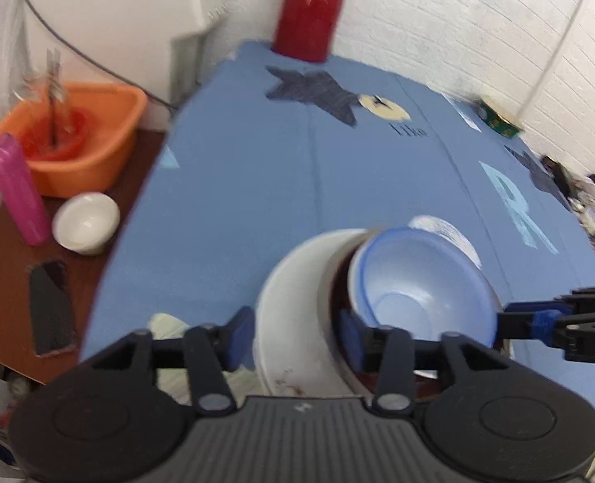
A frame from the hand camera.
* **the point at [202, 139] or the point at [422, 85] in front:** the point at [202, 139]
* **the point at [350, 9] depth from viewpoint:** 0.592m
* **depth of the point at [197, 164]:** 0.316m
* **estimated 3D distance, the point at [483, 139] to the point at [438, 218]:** 0.419m
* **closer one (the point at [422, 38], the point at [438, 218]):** the point at [438, 218]
